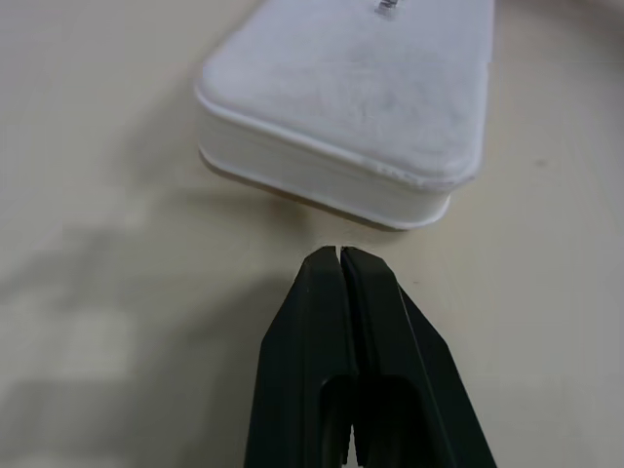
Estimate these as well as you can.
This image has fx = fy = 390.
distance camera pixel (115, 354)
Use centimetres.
9.2 cm from the camera.
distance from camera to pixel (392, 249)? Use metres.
Around 0.117 m.
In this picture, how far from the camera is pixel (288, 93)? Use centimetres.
Estimated at 10.0 cm.
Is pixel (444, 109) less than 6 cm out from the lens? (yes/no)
No.
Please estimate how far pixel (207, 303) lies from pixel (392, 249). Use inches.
Estimated: 2.2 in.
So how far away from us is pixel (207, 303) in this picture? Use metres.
Looks like 0.100 m.
